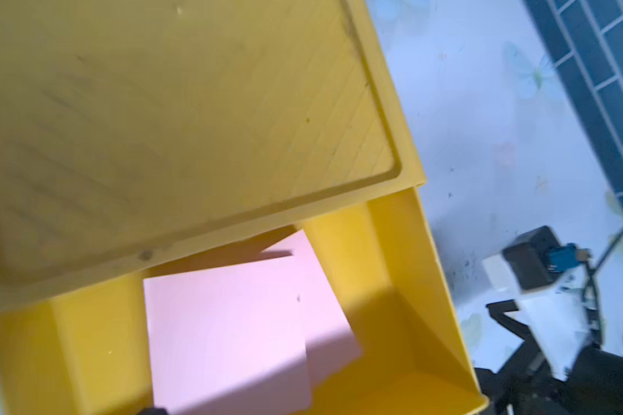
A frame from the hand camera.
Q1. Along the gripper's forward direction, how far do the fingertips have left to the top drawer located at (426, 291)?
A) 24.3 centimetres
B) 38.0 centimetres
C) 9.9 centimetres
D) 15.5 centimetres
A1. C) 9.9 centimetres

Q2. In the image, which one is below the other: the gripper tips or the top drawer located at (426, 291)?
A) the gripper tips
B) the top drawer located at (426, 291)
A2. A) the gripper tips

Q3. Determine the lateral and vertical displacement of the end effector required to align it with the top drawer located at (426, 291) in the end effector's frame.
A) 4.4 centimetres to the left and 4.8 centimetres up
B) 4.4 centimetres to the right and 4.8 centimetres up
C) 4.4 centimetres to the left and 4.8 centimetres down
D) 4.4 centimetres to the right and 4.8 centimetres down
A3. D) 4.4 centimetres to the right and 4.8 centimetres down

